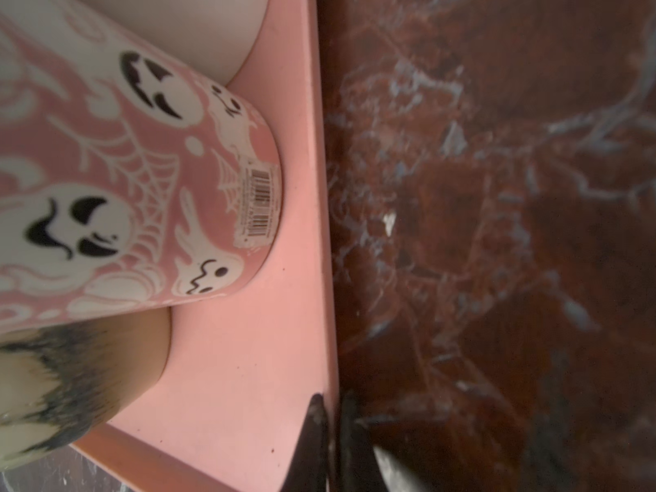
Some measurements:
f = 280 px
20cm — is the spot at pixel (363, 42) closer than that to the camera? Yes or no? yes
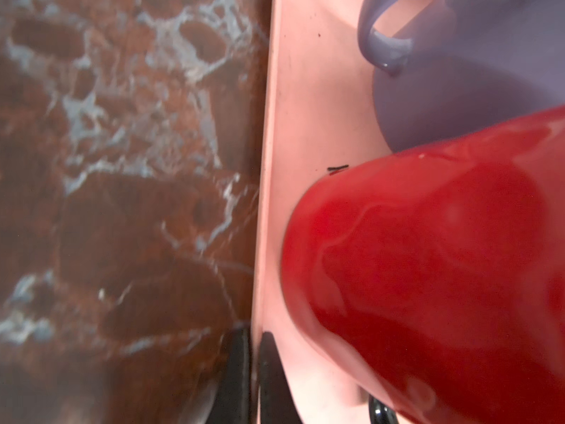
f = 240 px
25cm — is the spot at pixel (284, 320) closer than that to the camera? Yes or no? yes
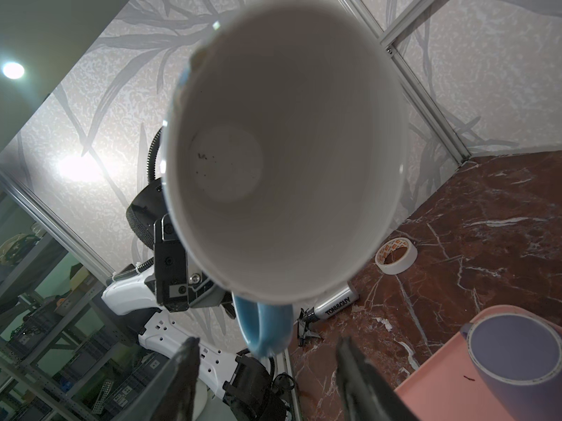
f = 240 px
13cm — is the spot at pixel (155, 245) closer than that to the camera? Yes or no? no
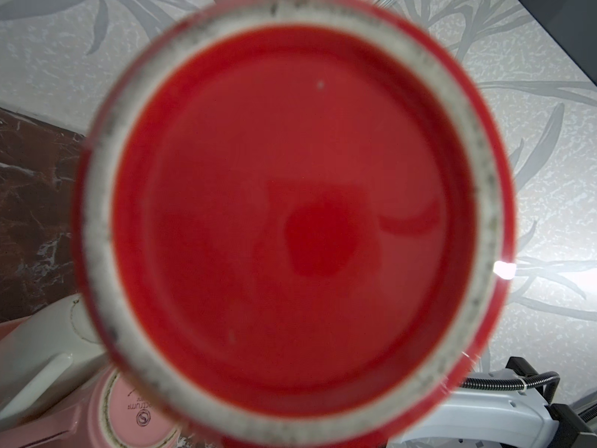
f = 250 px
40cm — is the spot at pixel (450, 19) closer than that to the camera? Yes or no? no
